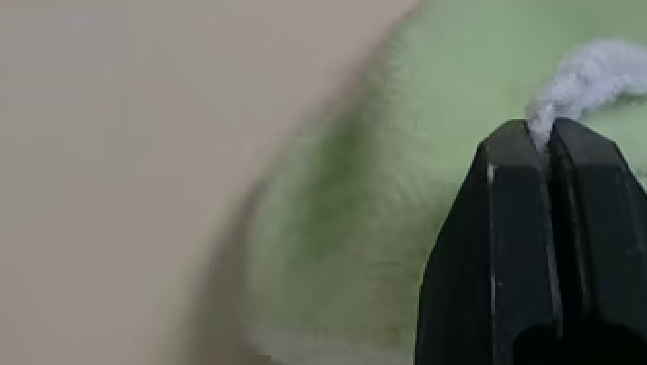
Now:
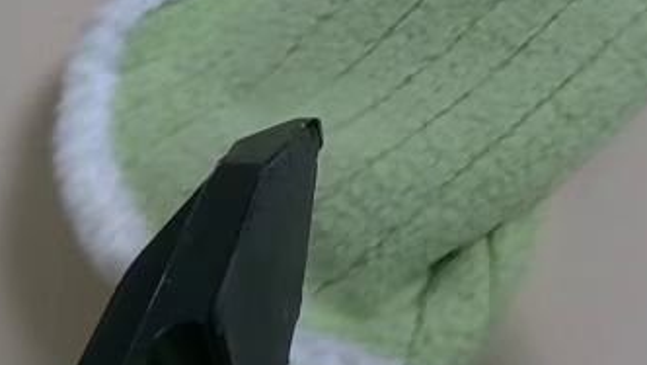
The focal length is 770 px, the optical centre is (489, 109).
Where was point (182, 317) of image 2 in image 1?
on the gripper
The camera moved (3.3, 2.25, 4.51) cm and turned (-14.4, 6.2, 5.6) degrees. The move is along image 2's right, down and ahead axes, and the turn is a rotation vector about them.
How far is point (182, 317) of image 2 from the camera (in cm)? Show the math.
In image 1: it moves with the camera, so can't triangulate
Depth by eye ~ 7.4 cm
